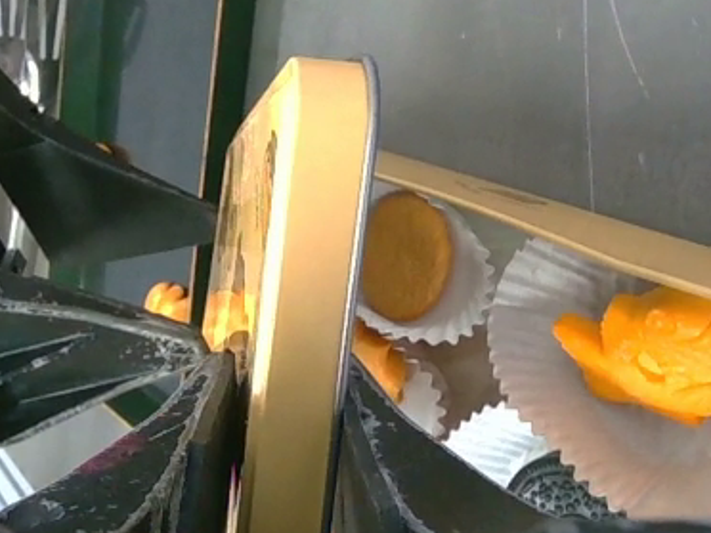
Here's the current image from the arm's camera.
how far left-right is the round cookie at (408, 255) relative to the hand
(in centimetres) Roughly is fine.

right by 4

In the direction the fingers point, how far is the round cookie at (408, 255) ahead of the jaws (centimetres)? Roughly is fine.

8

